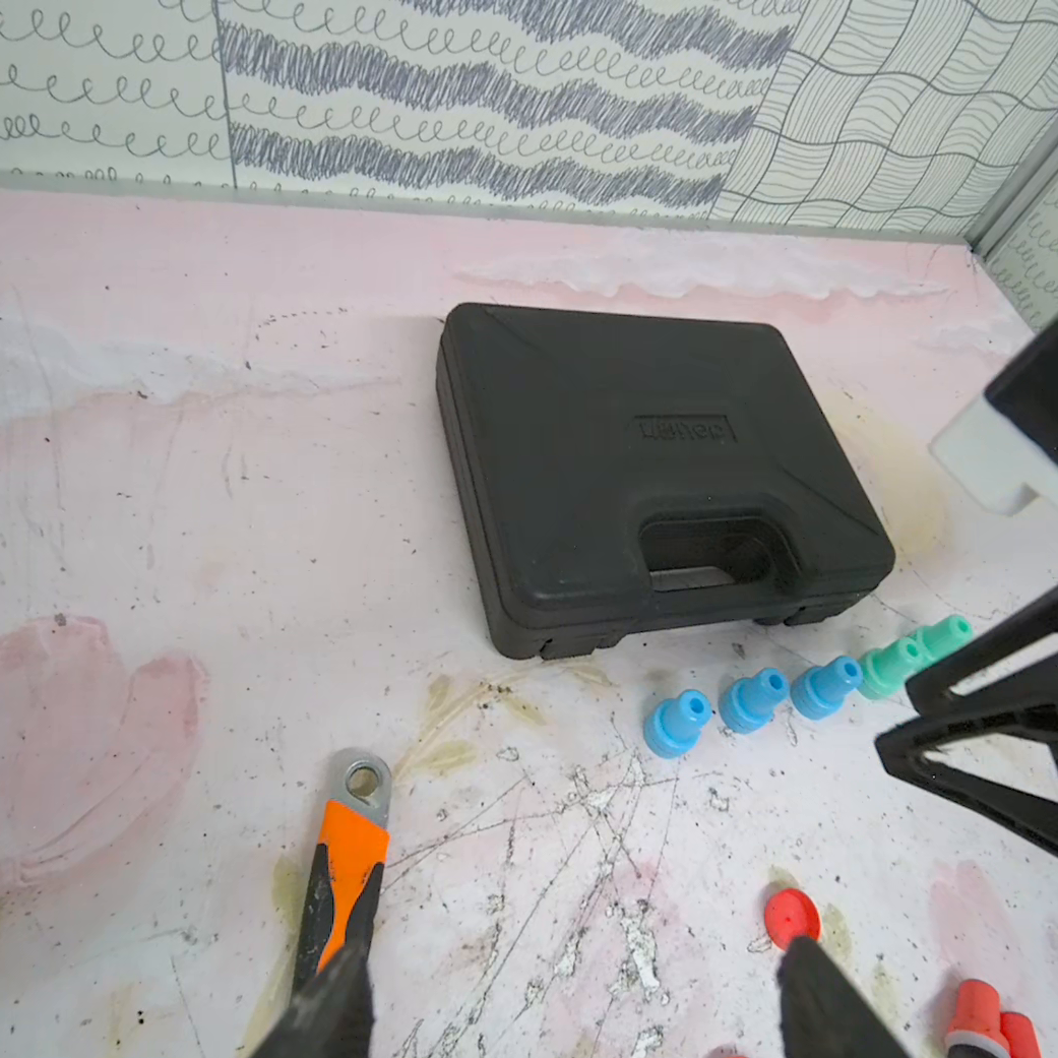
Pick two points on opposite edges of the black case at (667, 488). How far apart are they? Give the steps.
Physical span ≈ 18.3 cm
Endpoints: (643, 317), (687, 624)
Span in the image = √((687 − 643)² + (624 − 317)²) = 310 px
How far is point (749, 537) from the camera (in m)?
0.39
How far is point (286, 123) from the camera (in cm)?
46.1
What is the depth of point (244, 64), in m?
0.43
